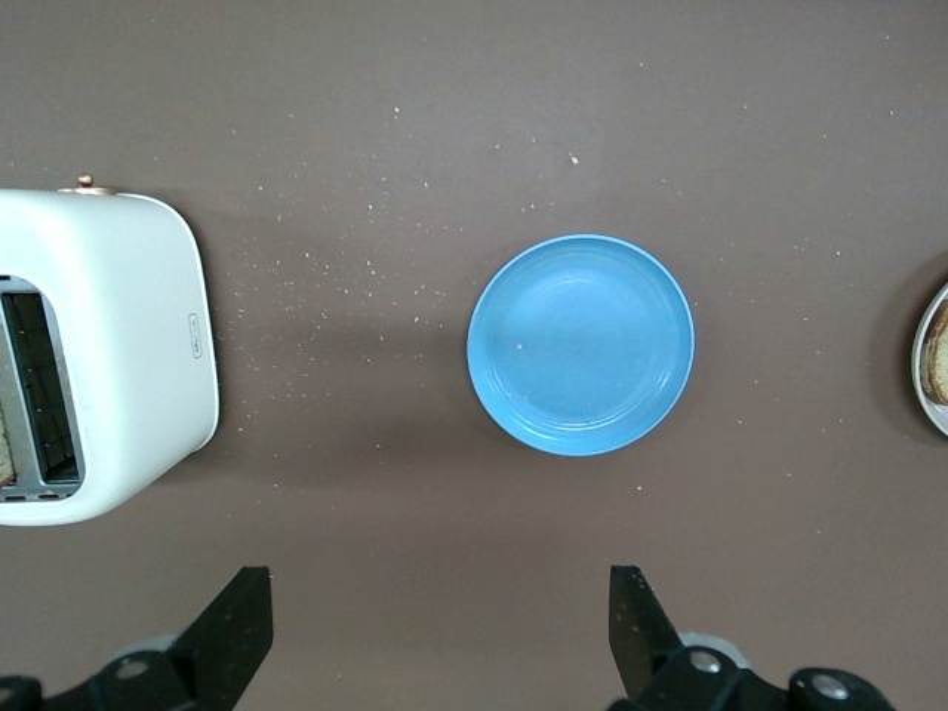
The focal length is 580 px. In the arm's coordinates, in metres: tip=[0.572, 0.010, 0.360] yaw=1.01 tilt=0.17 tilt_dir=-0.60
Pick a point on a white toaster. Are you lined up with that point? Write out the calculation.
White toaster: at (107, 344)
Going straight down, the gripper lands at: (468, 331)
Gap right in the picture ≈ -0.230 m
Gap up in the picture ≈ 0.024 m (measured in the arm's xy plane; from this camera angle, the point appears below the landing spot)
Picture right, in the arm's axes = (cos(yaw), sin(yaw)) = (cos(1.01), sin(1.01)) = (0.532, 0.847)
Picture up, in the arm's axes = (-sin(yaw), cos(yaw)) = (-0.847, 0.532)
Move = gap right · picture right + gap up · picture up = -0.230 · (0.532, 0.847) + 0.024 · (-0.847, 0.532) = (-0.143, -0.182) m
New position = tip + move = (0.572, 0.010) + (-0.143, -0.182) = (0.429, -0.172) m
Distance to move = √((-0.143)² + (-0.182)²) = 0.231 m
Lined up (within 0.02 m)? 0.231 ≥ 0.02, so no
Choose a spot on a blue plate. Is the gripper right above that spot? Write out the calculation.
Blue plate: at (581, 336)
Going straight down, the gripper lands at: (468, 331)
Gap right in the picture ≈ 0.100 m
Gap up in the picture ≈ -0.010 m
Picture right, in the arm's axes = (cos(yaw), sin(yaw)) = (cos(1.01), sin(1.01)) = (0.532, 0.847)
Picture up, in the arm's axes = (-sin(yaw), cos(yaw)) = (-0.847, 0.532)
Move = gap right · picture right + gap up · picture up = 0.100 · (0.532, 0.847) + (-0.010) · (-0.847, 0.532) = (0.062, 0.079) m
New position = tip + move = (0.572, 0.010) + (0.062, 0.079) = (0.634, 0.089) m
Distance to move = √(0.062² + 0.079²) = 0.100 m
Lined up (within 0.02 m)? 0.100 ≥ 0.02, so no
